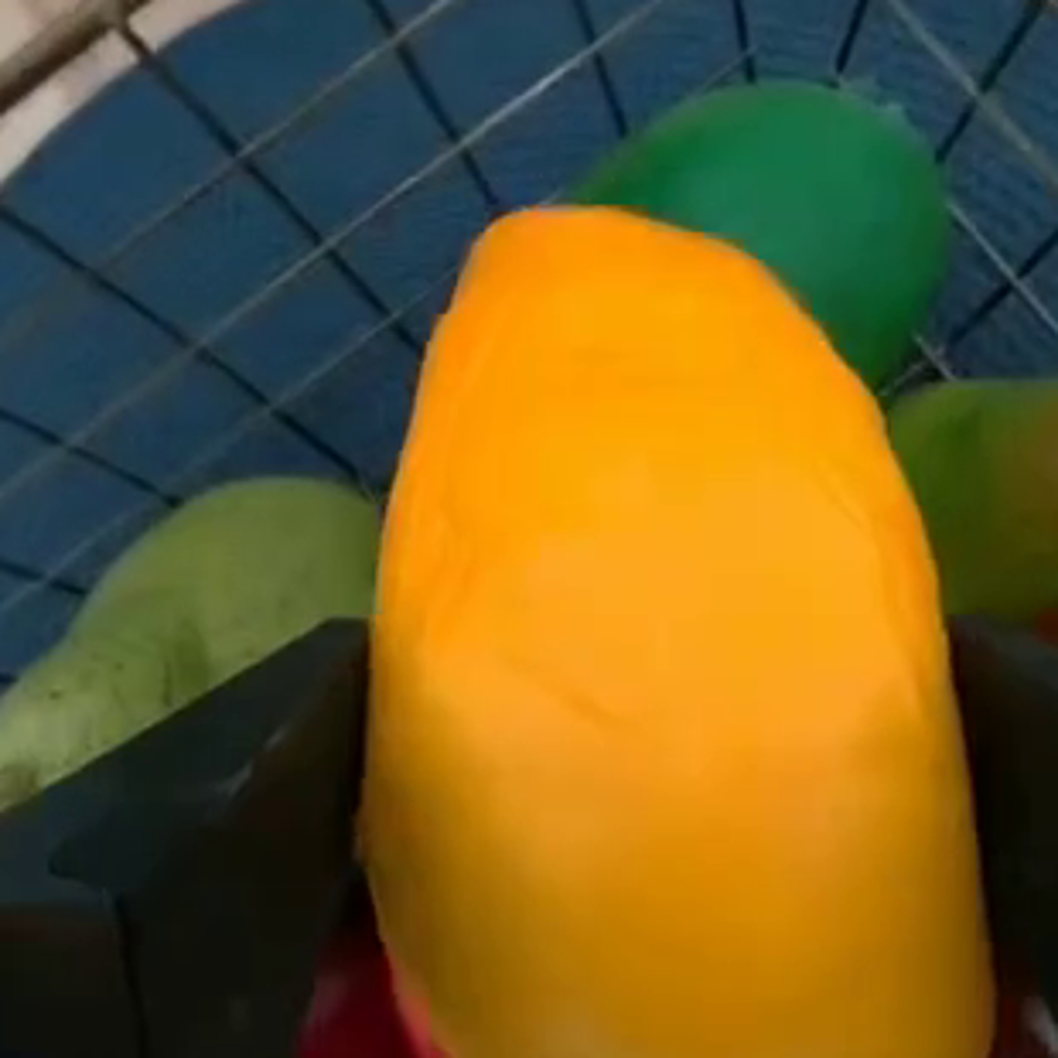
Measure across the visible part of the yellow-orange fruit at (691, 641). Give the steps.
True span ~ 4.9 cm
Edges: (373, 641), (947, 641)
Span in the image = 947 - 373 = 574 px
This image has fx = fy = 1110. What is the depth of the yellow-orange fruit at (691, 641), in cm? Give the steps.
Distance from the camera = focal length * true span / span in the image = 1110 * 4.9 / 574 = 9.5 cm
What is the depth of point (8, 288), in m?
0.27
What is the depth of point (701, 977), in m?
0.08
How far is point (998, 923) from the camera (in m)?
0.10
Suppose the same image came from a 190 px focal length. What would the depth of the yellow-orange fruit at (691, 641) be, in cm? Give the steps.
Distance from the camera = focal length * true span / span in the image = 190 * 4.9 / 574 = 1.6 cm
